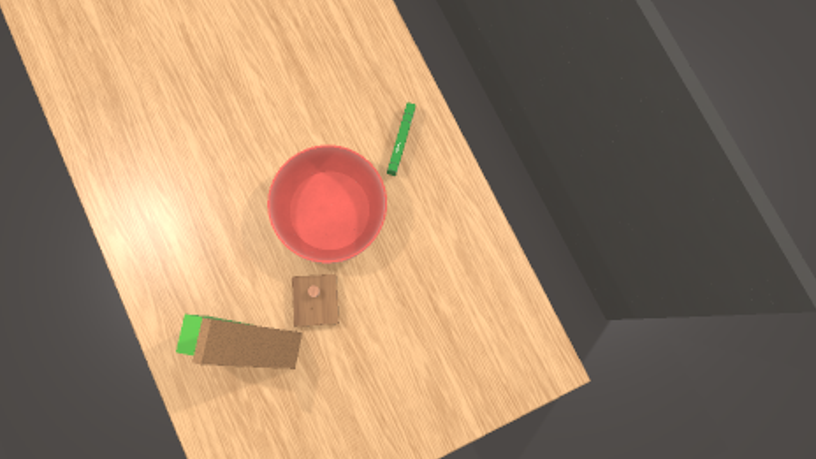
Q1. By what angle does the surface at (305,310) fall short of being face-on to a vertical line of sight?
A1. 0 deg

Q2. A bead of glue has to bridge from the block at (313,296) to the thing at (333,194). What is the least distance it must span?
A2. 0.021 m

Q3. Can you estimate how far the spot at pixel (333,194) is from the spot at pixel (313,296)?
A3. 0.173 m

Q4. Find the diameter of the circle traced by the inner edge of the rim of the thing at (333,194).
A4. 0.177 m

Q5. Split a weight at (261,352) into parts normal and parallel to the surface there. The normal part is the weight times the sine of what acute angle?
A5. 22 deg

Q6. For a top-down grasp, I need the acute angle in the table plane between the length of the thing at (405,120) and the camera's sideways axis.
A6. 74 deg

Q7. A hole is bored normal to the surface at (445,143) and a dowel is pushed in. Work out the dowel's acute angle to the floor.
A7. 90 deg

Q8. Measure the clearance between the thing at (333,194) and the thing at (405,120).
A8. 0.024 m

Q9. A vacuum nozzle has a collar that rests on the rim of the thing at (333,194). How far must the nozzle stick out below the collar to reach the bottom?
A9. 0.071 m

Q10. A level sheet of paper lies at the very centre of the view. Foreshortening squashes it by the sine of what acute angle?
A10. 82 deg

